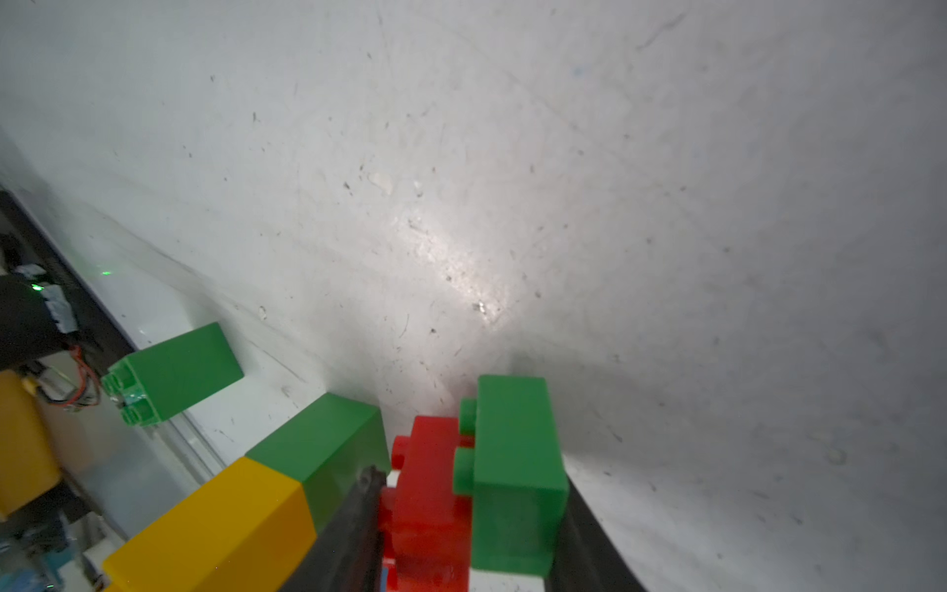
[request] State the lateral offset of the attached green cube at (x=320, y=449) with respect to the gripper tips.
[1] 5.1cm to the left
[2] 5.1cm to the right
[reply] 1
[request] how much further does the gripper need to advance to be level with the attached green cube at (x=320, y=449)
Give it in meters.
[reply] 0.020m
